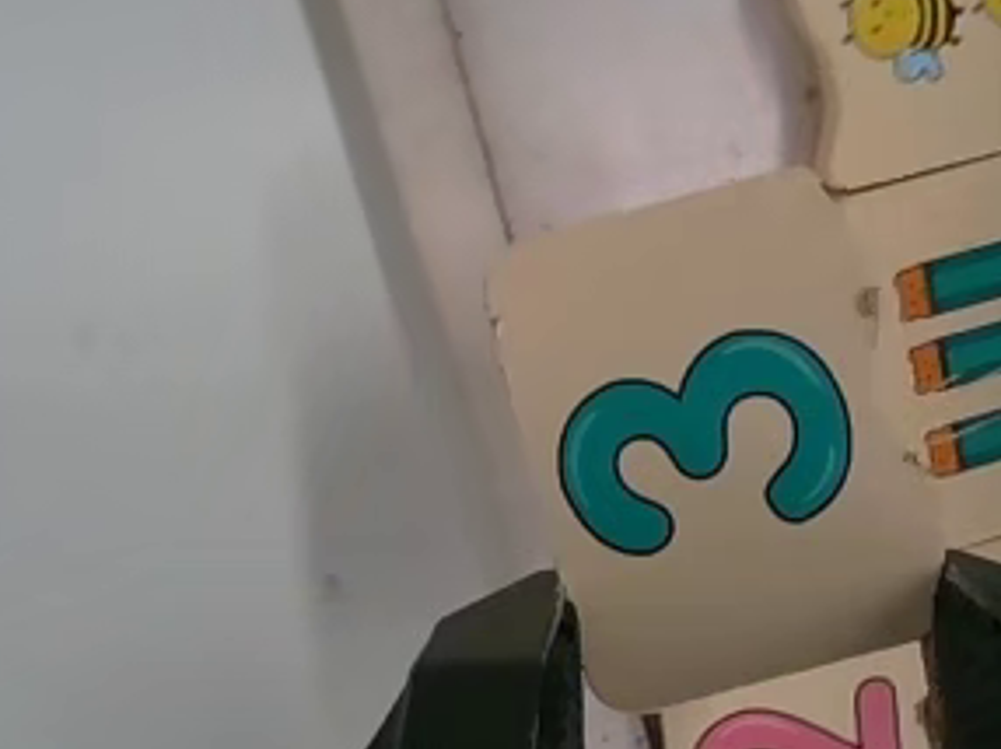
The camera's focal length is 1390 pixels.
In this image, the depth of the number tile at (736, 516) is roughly 10 centimetres.
